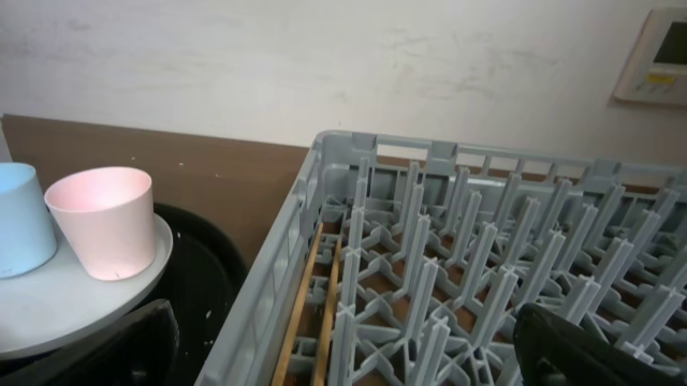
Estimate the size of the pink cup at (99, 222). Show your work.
True size ≈ 10.1 cm
Opposite edges: (96, 169), (104, 280)
Size in the image = √((104 - 96)² + (280 - 169)²) = 111 px
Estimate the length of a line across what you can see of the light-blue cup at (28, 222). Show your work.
True size ≈ 9.7 cm
Opposite edges: (28, 165), (28, 270)
Size in the image = 270 - 165 = 105 px
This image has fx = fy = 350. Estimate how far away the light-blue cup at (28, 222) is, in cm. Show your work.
Depth = focal length × true size / size in the image = 350 × 9.7 / 105 = 32.3 cm
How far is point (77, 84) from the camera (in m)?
0.63
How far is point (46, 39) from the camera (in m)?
0.60
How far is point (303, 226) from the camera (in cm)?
31.3
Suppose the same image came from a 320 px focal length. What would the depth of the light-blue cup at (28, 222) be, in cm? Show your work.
Depth = focal length × true size / size in the image = 320 × 9.7 / 105 = 29.6 cm
